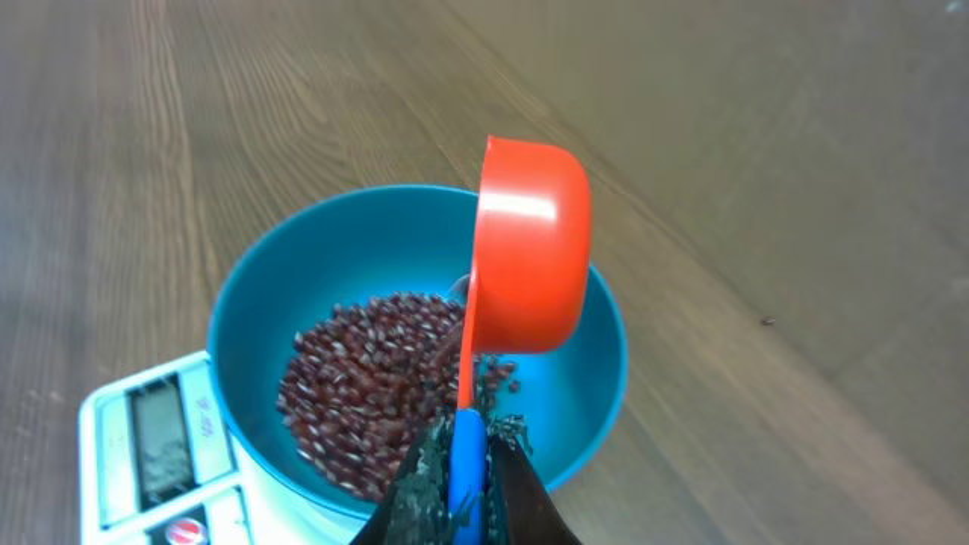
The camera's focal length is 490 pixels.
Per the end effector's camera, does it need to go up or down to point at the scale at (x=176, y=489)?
Down
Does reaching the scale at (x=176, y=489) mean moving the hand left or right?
Left
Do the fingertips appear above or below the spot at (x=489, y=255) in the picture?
Below
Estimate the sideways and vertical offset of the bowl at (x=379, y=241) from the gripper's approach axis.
5.6cm left, 2.6cm down
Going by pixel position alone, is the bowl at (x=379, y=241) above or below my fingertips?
Above
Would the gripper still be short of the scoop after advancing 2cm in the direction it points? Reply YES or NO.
YES
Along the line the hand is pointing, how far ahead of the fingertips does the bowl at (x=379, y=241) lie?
17.9cm
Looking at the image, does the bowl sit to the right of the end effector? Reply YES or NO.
NO
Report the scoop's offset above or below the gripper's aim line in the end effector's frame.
3.4cm up
